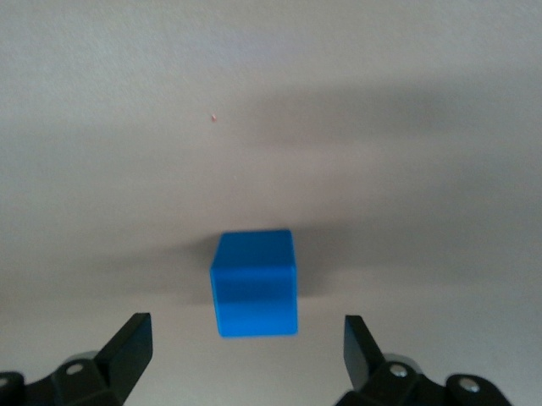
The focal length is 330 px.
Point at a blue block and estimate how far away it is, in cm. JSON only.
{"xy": [252, 268], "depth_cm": 18.4}
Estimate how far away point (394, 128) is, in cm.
20.3
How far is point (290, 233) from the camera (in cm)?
22.4
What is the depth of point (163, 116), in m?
0.200
